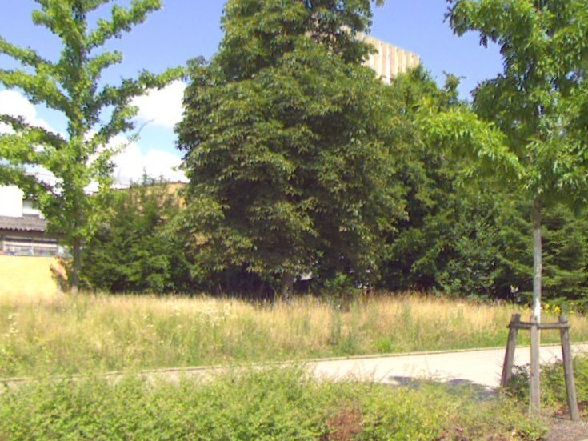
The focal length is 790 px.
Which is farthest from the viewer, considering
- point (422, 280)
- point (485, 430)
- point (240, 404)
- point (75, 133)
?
point (422, 280)

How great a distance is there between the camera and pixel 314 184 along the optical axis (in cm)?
2112

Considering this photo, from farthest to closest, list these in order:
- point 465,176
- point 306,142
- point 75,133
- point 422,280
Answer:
1. point 422,280
2. point 306,142
3. point 75,133
4. point 465,176

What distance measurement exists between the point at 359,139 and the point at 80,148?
7.16 metres

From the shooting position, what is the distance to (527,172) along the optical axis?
8.83 meters

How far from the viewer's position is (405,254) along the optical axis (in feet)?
102

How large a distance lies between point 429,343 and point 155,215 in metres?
14.4

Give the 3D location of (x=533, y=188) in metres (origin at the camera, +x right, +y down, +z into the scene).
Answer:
(2.53, -0.31, 8.59)

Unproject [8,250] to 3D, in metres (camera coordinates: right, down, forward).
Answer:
(-9.48, 0.98, 26.10)

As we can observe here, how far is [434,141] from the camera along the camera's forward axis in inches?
336

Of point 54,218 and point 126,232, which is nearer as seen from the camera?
point 54,218

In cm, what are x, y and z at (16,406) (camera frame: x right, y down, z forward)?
(-175, 113, 488)

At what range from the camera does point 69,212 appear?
16.8 m

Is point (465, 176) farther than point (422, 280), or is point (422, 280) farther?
point (422, 280)

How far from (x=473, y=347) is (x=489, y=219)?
56.4 feet

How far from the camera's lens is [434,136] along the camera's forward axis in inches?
333

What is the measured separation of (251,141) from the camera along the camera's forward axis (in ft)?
73.0

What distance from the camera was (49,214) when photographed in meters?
16.3

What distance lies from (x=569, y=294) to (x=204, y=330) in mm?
19710

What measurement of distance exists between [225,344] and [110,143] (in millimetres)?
5851

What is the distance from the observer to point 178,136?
22.9 m

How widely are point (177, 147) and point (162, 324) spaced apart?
11161 mm

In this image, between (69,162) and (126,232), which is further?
(126,232)
